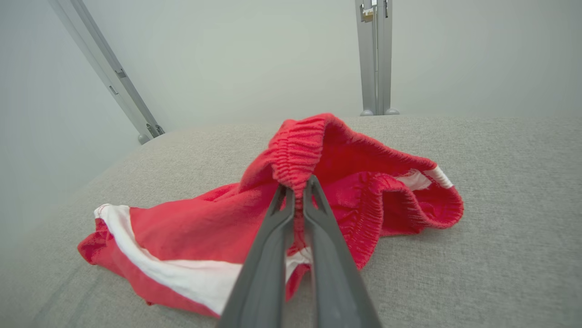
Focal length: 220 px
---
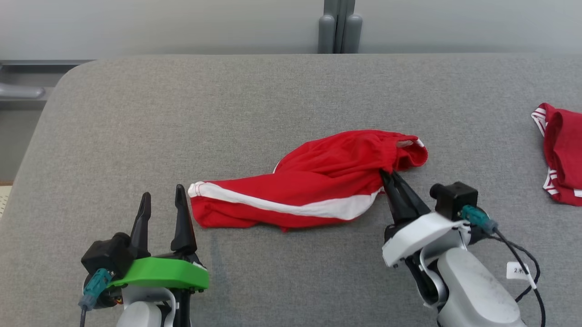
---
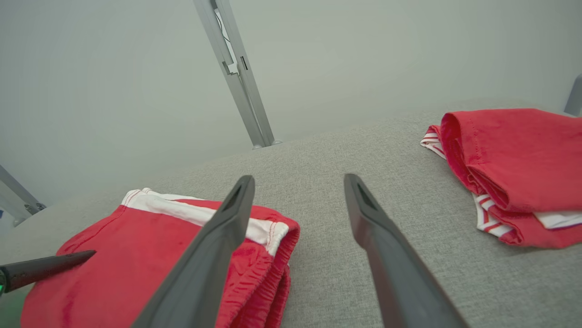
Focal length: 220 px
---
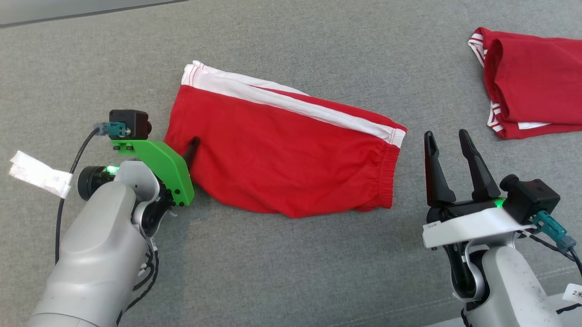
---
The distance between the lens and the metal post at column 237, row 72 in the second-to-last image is 625 millimeters.
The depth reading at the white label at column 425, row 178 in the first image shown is 167 millimeters.
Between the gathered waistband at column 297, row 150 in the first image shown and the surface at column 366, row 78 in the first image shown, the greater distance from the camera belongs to the surface at column 366, row 78 in the first image shown.
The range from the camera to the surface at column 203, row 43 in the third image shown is 586 millimeters.
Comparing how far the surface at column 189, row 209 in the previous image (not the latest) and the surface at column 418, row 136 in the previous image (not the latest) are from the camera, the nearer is the surface at column 189, row 209 in the previous image (not the latest).
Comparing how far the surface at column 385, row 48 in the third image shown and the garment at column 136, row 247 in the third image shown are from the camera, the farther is the surface at column 385, row 48 in the third image shown.
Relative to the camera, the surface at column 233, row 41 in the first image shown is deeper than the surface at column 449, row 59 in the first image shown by 180 millimeters.
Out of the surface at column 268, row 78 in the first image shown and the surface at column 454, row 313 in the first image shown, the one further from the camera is the surface at column 268, row 78 in the first image shown.
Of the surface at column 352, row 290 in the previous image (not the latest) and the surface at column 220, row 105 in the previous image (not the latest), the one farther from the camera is the surface at column 220, row 105 in the previous image (not the latest).
